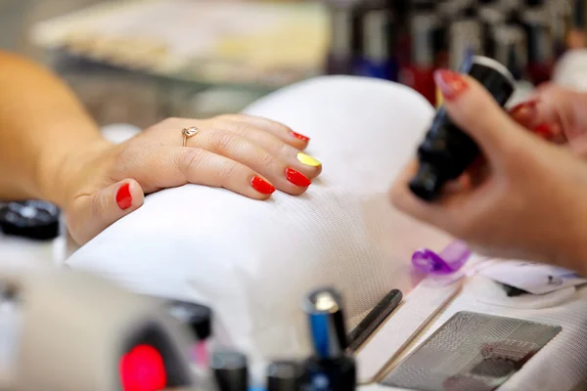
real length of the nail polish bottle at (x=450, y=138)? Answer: 8.9 cm
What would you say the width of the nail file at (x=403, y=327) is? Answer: 2.0 cm
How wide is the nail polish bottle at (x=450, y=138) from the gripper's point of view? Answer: 2.9 cm
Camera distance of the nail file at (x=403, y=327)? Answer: 88.6 cm
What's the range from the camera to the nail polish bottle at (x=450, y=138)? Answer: 79.4 cm
